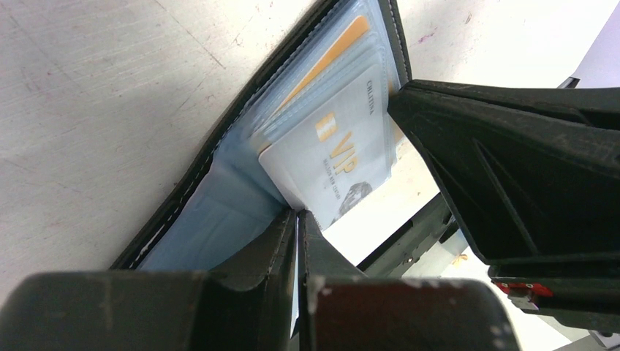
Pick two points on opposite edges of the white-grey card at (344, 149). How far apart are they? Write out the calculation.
Real size ≈ 5.8 cm
Edges: (284, 198), (384, 118)
Size in the image = sqrt((384 - 284)^2 + (198 - 118)^2) = 128 px
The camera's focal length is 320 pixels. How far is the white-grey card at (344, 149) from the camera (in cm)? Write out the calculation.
Depth = focal length * real size / size in the image = 320 * 5.8 / 128 = 14.5 cm
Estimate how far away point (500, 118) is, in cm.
10.5
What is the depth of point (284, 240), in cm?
10.3
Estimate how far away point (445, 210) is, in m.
0.418
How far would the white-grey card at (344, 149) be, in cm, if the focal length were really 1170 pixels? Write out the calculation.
Depth = focal length * real size / size in the image = 1170 * 5.8 / 128 = 53.0 cm
